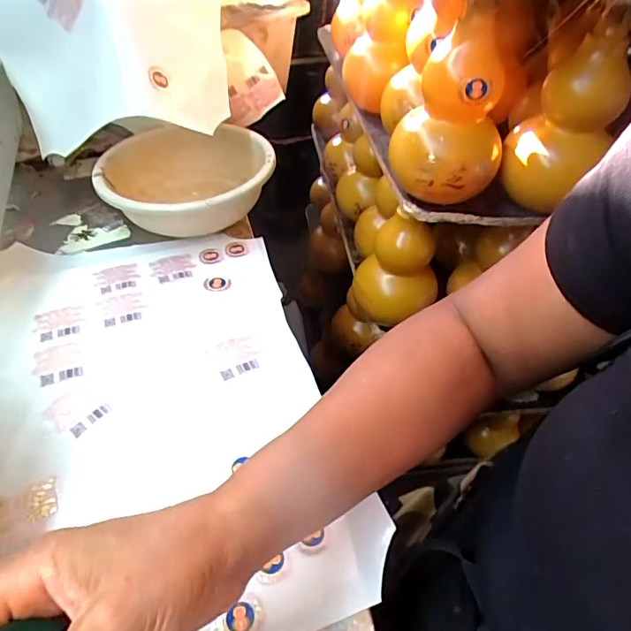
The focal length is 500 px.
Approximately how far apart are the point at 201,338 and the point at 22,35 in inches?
14.38

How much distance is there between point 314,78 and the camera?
52.10 inches

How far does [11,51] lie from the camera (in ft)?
1.700

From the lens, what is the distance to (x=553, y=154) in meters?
0.448

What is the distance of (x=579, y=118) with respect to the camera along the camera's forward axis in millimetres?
430

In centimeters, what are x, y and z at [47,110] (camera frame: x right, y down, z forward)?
(-28.8, -22.1, 53.8)

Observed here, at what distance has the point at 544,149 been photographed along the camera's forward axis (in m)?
0.447

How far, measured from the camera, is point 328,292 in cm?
104.6

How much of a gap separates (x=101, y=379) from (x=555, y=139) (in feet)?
1.460

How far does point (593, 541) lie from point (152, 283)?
16.81 inches

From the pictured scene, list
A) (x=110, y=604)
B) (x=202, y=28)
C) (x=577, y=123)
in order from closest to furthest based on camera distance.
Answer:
1. (x=110, y=604)
2. (x=577, y=123)
3. (x=202, y=28)

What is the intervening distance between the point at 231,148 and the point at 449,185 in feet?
0.963

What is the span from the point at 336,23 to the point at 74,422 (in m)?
0.642

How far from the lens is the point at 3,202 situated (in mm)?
583

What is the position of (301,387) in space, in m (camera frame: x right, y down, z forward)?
(-0.011, 0.060, 0.419)

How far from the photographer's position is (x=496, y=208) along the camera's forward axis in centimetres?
48.3

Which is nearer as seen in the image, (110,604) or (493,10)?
(110,604)

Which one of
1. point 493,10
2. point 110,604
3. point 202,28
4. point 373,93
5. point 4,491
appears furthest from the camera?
point 373,93

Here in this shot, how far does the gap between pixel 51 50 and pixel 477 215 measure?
46.0 cm

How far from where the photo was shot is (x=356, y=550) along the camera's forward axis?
1.052ft

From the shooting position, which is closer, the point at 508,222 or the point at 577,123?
the point at 577,123

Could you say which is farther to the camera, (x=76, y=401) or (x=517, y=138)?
(x=517, y=138)

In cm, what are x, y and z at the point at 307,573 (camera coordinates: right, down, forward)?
(-0.5, 16.2, 31.5)
